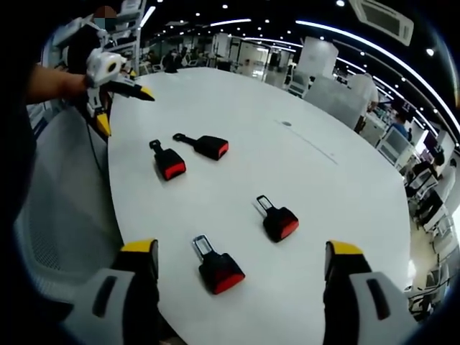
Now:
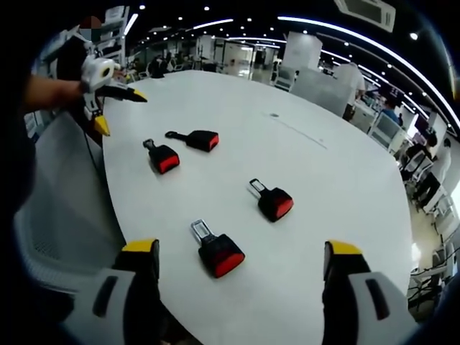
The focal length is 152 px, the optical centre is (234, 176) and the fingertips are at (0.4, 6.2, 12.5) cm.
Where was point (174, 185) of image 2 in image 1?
[179, 194]
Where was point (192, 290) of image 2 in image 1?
[190, 303]
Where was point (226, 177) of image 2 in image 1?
[232, 190]
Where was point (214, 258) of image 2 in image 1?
[214, 276]
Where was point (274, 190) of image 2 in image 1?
[281, 209]
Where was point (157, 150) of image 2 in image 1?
[163, 154]
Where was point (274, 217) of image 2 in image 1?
[278, 238]
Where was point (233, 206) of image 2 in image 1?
[237, 223]
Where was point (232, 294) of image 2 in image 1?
[230, 310]
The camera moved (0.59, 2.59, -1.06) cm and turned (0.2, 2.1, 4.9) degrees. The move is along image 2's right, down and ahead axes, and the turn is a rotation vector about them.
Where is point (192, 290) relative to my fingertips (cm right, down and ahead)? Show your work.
In image 1: (190, 303)
Lens distortion: too large to triangulate
Depth ≈ 15.1 cm
Right of the camera ≈ -5.5 cm
Down from the camera ≈ 14.7 cm
Offset = (right, down, depth) − fingertips = (-5.5, 14.7, 15.1) − (0.4, 6.2, 12.5) = (-5.9, 8.5, 2.6) cm
If I closed now, would that point be between the fingertips? no
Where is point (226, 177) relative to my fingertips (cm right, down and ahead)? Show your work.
In image 1: (232, 190)
Lens distortion: small
Without the rotation = (232, 190) rotated by (-0.2, -2.1, -4.9) degrees = (228, 191)
Disparity in y = 191 − 177 = 14 px
Pixels from centre = 191 − 176 = 15 px
Depth = (focal length × move down − pixels from centre × move ahead) / disparity = (152 × 2.59 − 15 × (-1.06)) / 14 = (393.68 − (-15.9)) / 14 = 409.58 / 14 = 29.3 cm
Right of the camera ≈ -1.7 cm
Down from the camera ≈ 0.3 cm
Offset = (right, down, depth) − fingertips = (-1.7, 0.3, 29.3) − (0.4, 6.2, 12.5) = (-2.1, -5.9, 16.8) cm
If I closed now, would that point be between the fingertips? no
